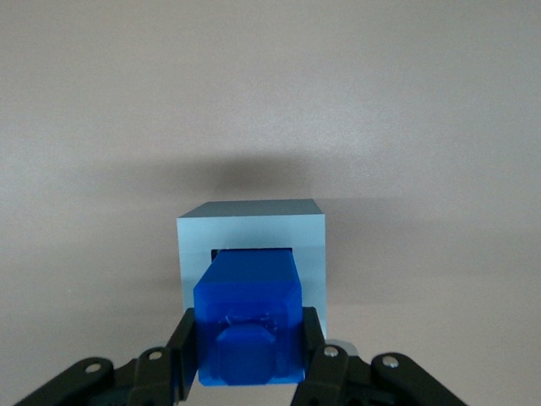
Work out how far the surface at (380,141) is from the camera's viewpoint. 0.27 metres
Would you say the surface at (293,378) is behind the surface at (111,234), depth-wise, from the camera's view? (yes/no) No
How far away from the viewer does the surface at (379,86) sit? 0.27 metres
